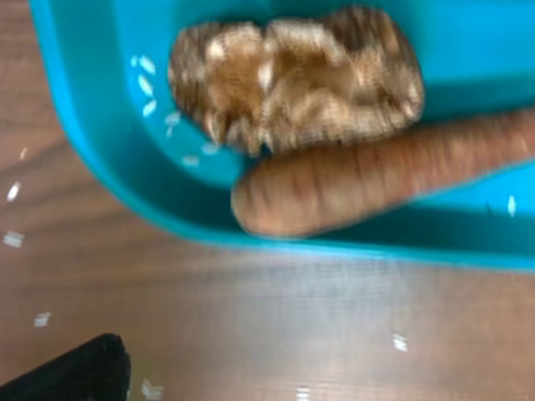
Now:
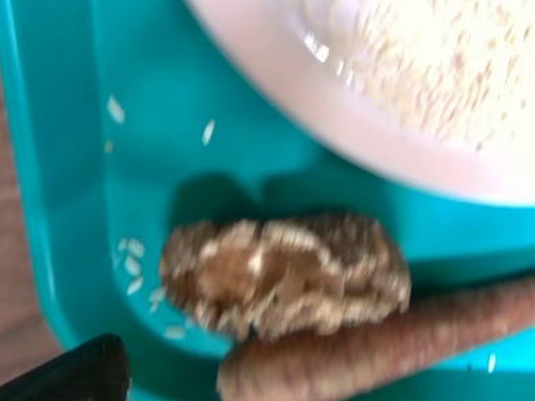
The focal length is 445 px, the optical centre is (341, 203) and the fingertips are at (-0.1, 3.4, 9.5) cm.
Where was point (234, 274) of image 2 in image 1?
[242, 80]
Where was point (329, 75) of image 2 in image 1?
out of view
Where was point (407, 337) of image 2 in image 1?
[419, 150]
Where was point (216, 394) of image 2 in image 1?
[232, 216]
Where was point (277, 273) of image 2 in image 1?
[286, 77]
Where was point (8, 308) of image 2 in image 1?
[36, 135]
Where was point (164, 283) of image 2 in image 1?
[172, 88]
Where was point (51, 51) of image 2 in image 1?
out of view
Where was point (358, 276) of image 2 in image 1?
[368, 79]
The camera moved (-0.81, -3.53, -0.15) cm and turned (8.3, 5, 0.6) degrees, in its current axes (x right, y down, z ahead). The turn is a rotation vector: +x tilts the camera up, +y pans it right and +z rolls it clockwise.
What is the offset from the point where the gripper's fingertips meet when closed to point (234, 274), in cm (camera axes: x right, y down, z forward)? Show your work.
Match in image 1: (242, 80)
Lens distortion: small
Corrected for the turn = (242, 80) rotated by (-8.3, -5, -0.6) degrees = (203, 146)
Shift in y = 146 - 274 = -128 px
Pixels from centre = 146 - 203 = -57 px
Depth = (focal length × move down - pixels from centre × move ahead) / shift = (445 × (-3.53) - (-57) × (-0.15)) / (-128) = (-1570.85 - 8.55) / (-128) = -1579.4 / (-128) = 12.3 cm
Right of the camera = (x - centre x) × depth / focal length = (234 - 341) × 12.3 / 445 = -3.0 cm
Down from the camera = (y - centre y) × depth / focal length = (274 - 203) × 12.3 / 445 = 2.0 cm
From the fingertips = (right, down, depth) - fingertips = (-3.0, 2.0, 12.3) - (-0.1, 3.4, 9.5) = (-2.9, -1.4, 2.8) cm
Would the fingertips close on that exact spot? no
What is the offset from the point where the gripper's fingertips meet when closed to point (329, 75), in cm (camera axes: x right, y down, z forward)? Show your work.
Match in image 1: out of view, so can't triangulate
Depth by eye ≈ 11.3 cm
Right of the camera = (x - centre x) × depth / focal length = (329 - 341) × 11.3 / 445 = -0.3 cm
Down from the camera = (y - centre y) × depth / focal length = (75 - 203) × 11.3 / 445 = -3.3 cm
From the fingertips = (right, down, depth) - fingertips = (-0.3, -3.3, 11.3) - (-0.1, 3.4, 9.5) = (-0.2, -6.7, 1.8) cm
Would the fingertips close on that exact spot? no
